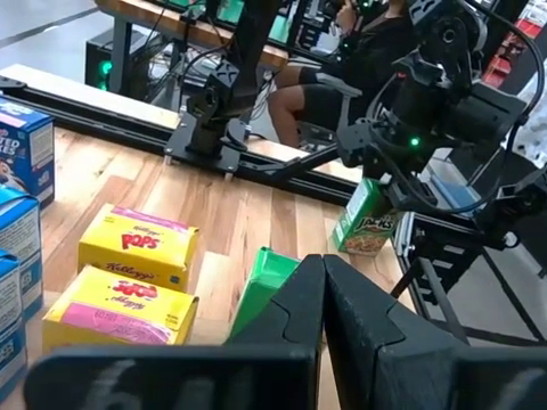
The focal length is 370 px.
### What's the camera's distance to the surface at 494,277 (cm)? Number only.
234.1

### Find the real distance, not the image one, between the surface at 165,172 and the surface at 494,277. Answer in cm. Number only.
242.9

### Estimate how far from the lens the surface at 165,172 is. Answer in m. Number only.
0.619

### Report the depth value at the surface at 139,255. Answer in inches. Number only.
9.6

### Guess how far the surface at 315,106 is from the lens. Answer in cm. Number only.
198.1

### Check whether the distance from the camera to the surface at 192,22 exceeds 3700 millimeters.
Nope

